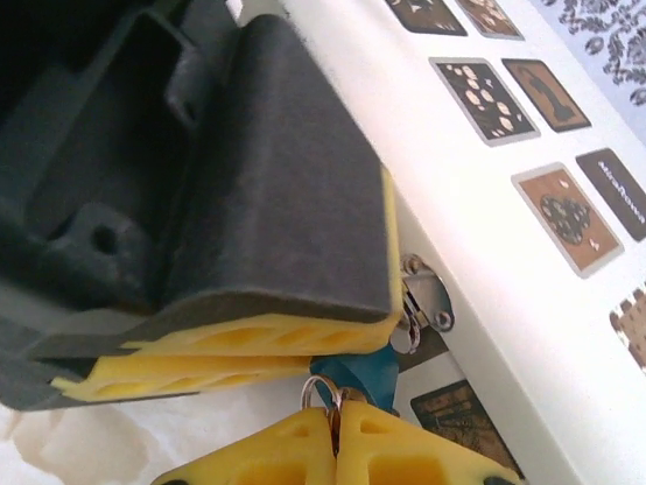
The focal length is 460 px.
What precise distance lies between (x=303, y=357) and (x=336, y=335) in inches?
0.97

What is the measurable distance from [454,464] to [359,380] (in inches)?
1.25

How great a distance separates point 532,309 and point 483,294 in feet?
0.057

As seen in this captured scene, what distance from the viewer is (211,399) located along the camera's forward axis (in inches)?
6.09

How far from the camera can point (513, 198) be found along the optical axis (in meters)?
0.142

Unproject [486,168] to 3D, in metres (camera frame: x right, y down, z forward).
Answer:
(0.051, -0.023, 0.143)

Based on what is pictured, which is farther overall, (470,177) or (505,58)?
(505,58)

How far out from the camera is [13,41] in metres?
0.040

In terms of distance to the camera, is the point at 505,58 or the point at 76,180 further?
the point at 505,58

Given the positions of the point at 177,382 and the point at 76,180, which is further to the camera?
the point at 177,382

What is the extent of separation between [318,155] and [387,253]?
0.019 meters

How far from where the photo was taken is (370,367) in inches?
3.86

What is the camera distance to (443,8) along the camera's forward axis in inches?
7.33

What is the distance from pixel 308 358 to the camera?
3.86 inches

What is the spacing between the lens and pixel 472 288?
114 mm

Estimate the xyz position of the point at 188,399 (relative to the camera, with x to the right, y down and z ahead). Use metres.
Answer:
(-0.045, 0.052, 0.151)

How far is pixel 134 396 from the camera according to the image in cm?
8.5

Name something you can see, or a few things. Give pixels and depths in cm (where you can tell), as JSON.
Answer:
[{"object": "padlock", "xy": [366, 375], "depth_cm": 9.7}, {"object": "key ring", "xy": [320, 392]}]
